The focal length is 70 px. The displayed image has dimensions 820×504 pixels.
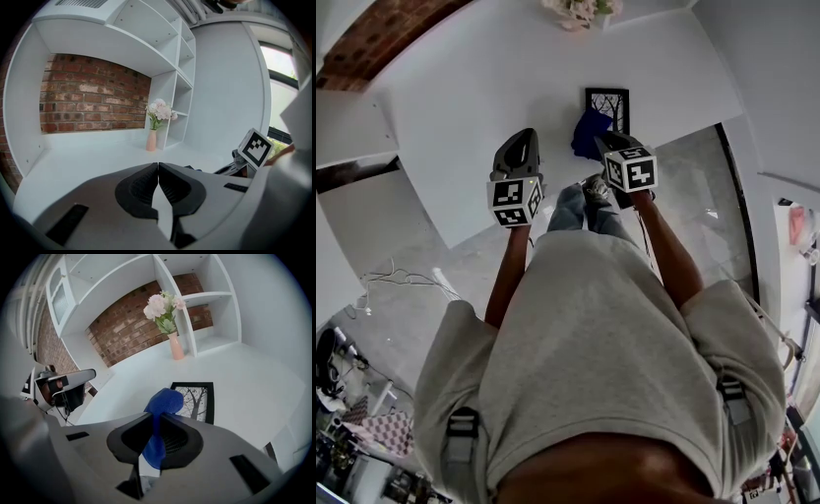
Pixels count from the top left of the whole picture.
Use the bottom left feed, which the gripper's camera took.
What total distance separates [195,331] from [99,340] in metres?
0.815

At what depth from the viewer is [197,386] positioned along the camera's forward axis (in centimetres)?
17.3

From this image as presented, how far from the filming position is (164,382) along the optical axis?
261 mm

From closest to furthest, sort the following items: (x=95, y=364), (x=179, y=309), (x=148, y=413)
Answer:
(x=148, y=413) → (x=179, y=309) → (x=95, y=364)

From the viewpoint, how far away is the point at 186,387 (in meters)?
0.187

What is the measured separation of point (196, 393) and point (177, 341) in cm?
25.2

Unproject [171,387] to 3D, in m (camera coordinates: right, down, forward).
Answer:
(0.042, 0.030, 0.210)

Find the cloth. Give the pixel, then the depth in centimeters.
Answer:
[165, 400], 11.3 centimeters

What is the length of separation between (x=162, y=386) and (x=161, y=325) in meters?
0.237

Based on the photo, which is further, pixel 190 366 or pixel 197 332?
pixel 197 332

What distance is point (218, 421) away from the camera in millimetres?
105

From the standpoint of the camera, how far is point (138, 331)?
0.524 meters

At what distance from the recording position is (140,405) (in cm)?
22.3

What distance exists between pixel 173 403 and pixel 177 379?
145mm

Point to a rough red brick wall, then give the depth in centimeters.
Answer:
(131, 327), 50.4 centimeters

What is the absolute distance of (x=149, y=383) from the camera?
29.5cm

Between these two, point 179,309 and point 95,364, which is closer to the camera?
point 179,309

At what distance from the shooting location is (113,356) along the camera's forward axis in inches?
25.61

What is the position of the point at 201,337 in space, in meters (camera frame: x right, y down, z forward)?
(0.320, -0.275, 0.446)
